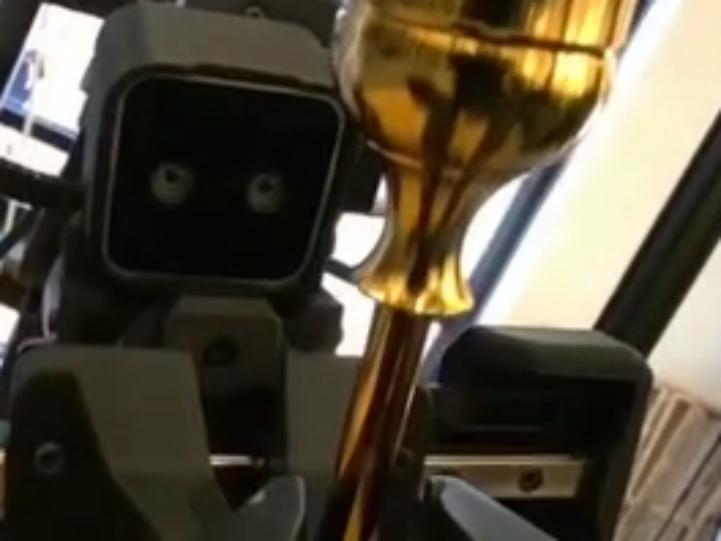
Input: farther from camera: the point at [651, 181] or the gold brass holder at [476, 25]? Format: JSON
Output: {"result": "point at [651, 181]"}
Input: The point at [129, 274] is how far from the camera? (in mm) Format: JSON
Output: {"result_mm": 181}
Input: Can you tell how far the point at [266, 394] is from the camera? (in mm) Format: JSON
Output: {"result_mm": 170}
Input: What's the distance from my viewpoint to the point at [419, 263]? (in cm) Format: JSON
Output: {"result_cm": 8.5}
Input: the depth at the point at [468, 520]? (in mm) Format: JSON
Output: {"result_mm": 90}
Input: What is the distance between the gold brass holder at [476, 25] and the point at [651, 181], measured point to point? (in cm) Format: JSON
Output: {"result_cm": 352.5}
